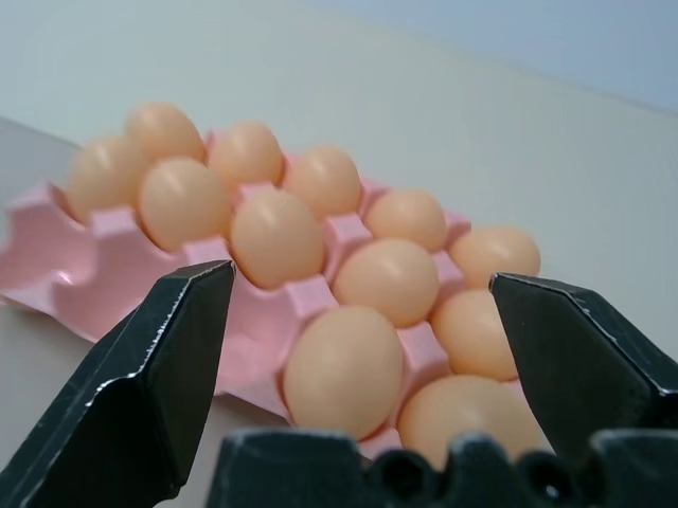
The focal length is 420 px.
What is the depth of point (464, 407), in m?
0.141
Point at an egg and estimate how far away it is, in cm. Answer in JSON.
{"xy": [342, 380], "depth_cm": 13.9}
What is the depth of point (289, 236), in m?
0.178
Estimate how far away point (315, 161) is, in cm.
21.8
